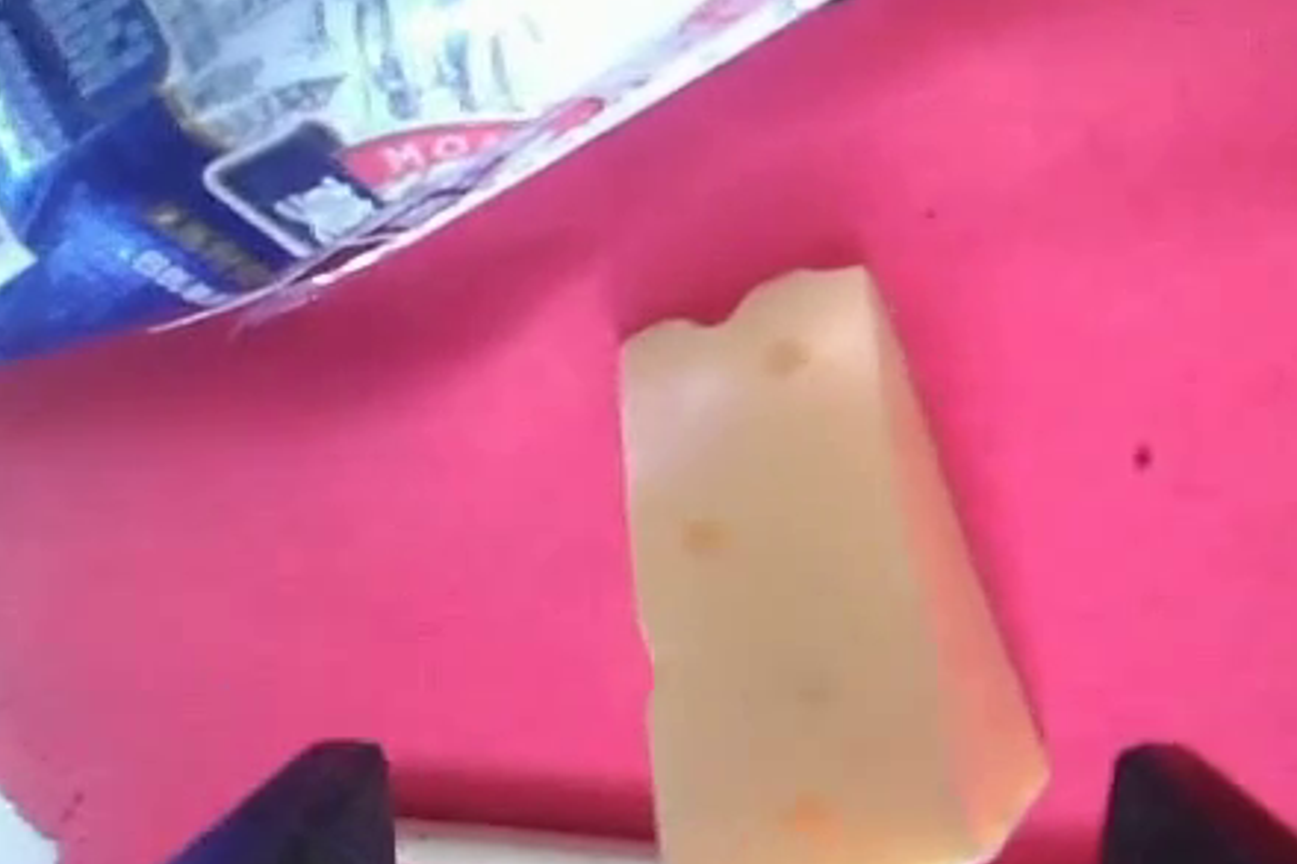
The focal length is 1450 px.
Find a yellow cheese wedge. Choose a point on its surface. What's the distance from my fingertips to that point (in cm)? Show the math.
Where the fingertips would meet: at (762, 852), depth ≈ 12.0 cm
Yellow cheese wedge: at (844, 735), depth ≈ 14.7 cm
Forward = object depth - fingertip depth = 14.7 - 12.0 = 2.7 cm
Right of the fingertips ≈ 0.9 cm
Down from the fingertips ≈ -0.4 cm
Straight-line distance = √(forward² + right² + down²) = √(2.7² + 0.9² + (-0.4)²) = 2.9 cm
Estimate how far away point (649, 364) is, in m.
0.176
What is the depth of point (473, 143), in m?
0.138
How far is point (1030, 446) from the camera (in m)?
0.171
